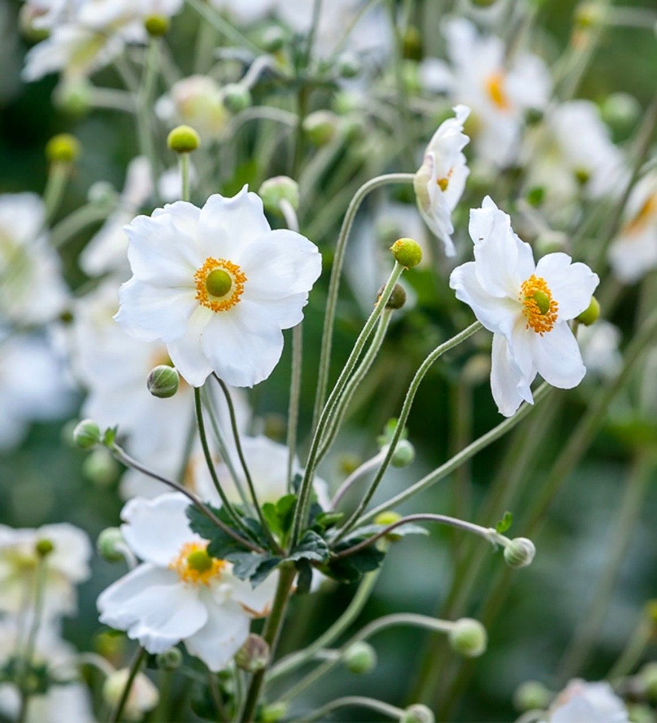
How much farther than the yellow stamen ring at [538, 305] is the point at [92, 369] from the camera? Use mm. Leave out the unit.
217
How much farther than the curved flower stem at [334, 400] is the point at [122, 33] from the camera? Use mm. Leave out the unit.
210
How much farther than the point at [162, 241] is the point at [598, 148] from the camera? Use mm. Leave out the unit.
318
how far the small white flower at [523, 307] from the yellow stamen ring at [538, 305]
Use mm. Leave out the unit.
4
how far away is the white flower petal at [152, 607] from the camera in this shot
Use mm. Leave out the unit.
575
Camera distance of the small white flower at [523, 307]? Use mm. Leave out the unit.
526
